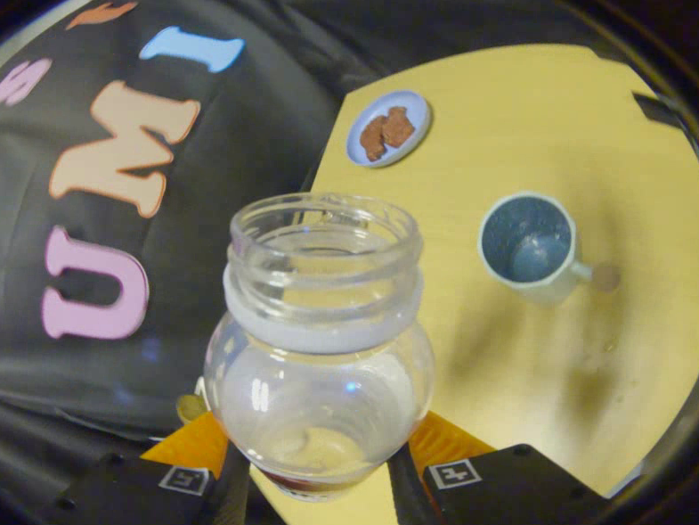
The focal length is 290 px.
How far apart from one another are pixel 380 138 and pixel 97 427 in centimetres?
112.8

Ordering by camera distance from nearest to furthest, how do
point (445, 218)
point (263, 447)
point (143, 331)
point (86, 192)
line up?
1. point (263, 447)
2. point (445, 218)
3. point (86, 192)
4. point (143, 331)

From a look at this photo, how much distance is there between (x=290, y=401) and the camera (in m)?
0.071

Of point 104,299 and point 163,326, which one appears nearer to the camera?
point 104,299

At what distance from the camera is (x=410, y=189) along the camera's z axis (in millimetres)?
447

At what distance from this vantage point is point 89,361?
48.6 centimetres

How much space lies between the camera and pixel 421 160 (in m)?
0.447

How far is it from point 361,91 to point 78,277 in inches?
35.59

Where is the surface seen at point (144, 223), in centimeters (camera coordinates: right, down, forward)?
(-46.6, -11.6, 54.9)

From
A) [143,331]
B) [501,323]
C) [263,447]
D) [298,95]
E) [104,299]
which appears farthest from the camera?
[298,95]

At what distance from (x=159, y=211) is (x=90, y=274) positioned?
0.805 feet

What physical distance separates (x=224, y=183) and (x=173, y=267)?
268 millimetres

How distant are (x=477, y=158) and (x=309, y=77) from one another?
63.4cm

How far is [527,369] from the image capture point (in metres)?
0.244

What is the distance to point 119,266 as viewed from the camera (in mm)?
526

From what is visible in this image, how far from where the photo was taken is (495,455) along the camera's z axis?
0.214 ft

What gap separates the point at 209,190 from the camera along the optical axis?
62.7cm

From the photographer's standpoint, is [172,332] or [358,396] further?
[172,332]

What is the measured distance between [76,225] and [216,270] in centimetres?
39.3

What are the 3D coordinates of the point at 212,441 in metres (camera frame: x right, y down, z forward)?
(-0.050, 0.077, 0.081)

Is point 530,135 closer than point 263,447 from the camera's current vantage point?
No

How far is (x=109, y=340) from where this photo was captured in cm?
52.4

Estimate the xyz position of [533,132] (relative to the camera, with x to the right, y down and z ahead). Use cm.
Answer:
(25.1, -20.4, 29.5)
